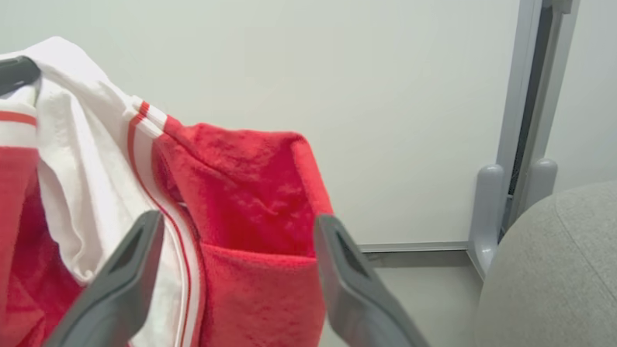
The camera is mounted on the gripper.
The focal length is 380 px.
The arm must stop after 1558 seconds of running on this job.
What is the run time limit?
The run time limit is 1558 seconds.

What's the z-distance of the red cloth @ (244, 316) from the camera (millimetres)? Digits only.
163

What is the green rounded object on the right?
The rounded object on the right is grey, not green, and looks like a padded seat.

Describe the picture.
A red and white cloth hangs by the gripper's fingers in front of a white panel, with a rounded grey padded object on the right.

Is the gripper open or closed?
It is open.

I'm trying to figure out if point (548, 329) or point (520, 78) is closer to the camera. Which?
point (548, 329)

